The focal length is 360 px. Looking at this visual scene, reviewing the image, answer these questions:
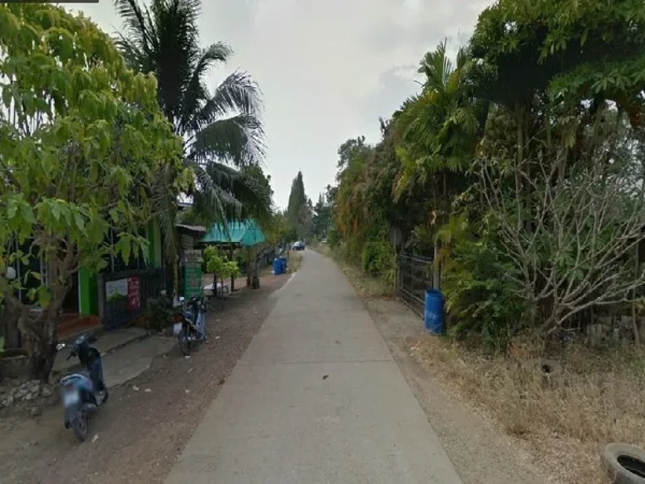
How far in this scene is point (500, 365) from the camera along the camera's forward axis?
4.80 meters

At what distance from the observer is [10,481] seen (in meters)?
2.95

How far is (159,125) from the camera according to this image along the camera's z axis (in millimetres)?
3975

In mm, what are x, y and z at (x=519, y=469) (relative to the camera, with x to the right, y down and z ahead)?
(1584, 1826, 2924)

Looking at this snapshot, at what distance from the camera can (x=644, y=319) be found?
5.37 m

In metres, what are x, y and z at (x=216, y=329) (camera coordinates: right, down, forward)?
(-2.31, 1.90, 7.92)

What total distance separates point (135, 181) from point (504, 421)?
5.47 m

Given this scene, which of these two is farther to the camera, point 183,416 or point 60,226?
point 183,416

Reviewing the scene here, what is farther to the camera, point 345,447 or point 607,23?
point 607,23

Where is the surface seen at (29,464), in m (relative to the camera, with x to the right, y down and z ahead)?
(-2.55, 1.93, 3.17)

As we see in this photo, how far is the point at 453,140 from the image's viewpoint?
638 centimetres

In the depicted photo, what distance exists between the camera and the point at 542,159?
222 inches

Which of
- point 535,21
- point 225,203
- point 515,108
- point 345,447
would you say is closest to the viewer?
point 345,447

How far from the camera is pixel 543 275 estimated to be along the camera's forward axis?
4.86 metres

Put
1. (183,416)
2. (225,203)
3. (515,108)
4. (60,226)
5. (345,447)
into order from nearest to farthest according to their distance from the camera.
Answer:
1. (60,226)
2. (345,447)
3. (183,416)
4. (515,108)
5. (225,203)

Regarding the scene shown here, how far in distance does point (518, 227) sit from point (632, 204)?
4.71 feet

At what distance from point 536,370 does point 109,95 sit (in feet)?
17.8

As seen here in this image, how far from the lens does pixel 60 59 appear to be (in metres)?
3.43

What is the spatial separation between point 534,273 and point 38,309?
7.26 meters

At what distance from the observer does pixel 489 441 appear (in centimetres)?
334

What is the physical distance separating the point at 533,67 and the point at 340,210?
9236 mm

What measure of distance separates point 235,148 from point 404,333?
218 inches

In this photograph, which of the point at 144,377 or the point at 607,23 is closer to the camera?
the point at 607,23
